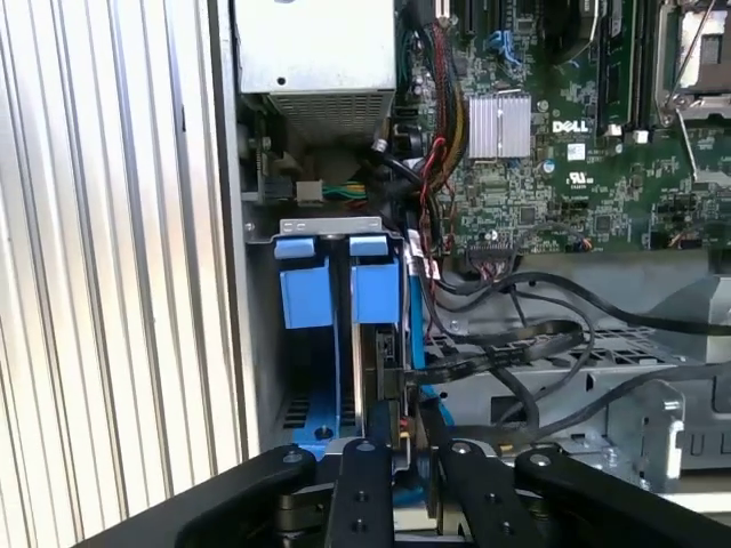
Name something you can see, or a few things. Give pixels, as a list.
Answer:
- dark wire plug [394, 394]

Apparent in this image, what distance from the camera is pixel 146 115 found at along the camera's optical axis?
33.3 cm

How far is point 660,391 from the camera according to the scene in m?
0.222

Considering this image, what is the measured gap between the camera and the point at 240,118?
0.601ft

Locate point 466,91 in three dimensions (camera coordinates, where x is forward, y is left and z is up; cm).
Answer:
(32.0, -7.2, 13.4)

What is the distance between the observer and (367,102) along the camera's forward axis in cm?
19.9

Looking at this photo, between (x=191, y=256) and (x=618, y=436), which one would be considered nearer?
(x=618, y=436)

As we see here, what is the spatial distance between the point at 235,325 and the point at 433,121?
8.23 inches

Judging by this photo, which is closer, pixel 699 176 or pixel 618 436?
pixel 618 436

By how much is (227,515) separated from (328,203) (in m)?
0.199

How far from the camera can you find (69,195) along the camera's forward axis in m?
0.336

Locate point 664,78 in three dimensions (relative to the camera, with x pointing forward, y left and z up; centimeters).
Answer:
(32.3, -21.6, 14.6)

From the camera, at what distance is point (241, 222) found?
18.4 cm

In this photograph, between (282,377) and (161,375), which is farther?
(161,375)

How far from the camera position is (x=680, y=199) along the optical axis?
33.8cm

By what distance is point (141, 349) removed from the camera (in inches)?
13.94

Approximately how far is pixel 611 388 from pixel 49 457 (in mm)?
421

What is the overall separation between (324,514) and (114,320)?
0.313m
